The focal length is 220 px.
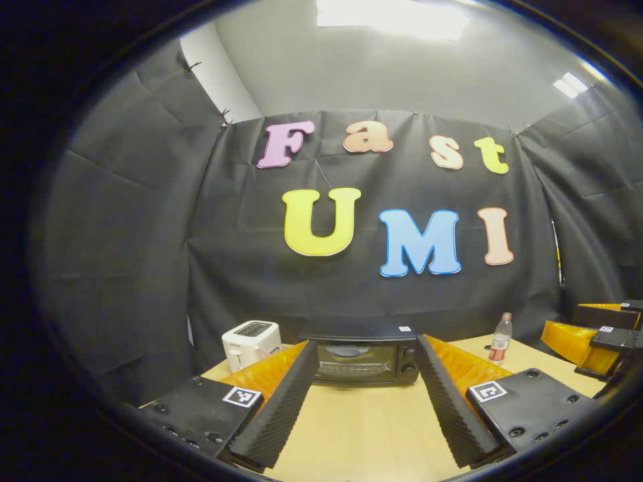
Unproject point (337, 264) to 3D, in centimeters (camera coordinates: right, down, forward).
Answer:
(4.9, 8.3, 66.9)

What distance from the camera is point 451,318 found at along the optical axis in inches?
23.30

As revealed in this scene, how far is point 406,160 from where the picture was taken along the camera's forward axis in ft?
2.203

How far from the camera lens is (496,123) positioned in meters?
0.788

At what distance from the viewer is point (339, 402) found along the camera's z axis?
0.319 meters

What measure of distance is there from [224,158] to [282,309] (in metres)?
0.715

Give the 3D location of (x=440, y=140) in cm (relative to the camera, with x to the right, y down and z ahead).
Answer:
(44.3, -45.5, 65.7)

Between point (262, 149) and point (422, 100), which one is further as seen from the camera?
point (422, 100)

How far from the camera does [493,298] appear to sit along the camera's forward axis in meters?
0.568

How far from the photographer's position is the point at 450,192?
639 mm

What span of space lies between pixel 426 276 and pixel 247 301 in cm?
61.9

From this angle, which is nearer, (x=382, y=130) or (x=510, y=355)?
(x=510, y=355)

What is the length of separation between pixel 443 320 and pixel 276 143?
3.161ft

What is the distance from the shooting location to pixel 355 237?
66.5 cm

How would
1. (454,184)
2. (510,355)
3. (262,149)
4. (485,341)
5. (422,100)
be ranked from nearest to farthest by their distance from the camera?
(510,355) → (485,341) → (454,184) → (262,149) → (422,100)

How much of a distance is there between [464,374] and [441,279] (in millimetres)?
638

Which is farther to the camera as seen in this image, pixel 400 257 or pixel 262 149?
pixel 262 149

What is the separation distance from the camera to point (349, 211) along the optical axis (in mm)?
670

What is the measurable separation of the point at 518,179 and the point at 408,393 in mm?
971

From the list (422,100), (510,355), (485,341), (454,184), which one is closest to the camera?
(510,355)

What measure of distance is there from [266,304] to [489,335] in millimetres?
823

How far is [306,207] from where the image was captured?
692 mm

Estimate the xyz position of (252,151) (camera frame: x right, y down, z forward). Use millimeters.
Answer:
(-291, -399, 760)
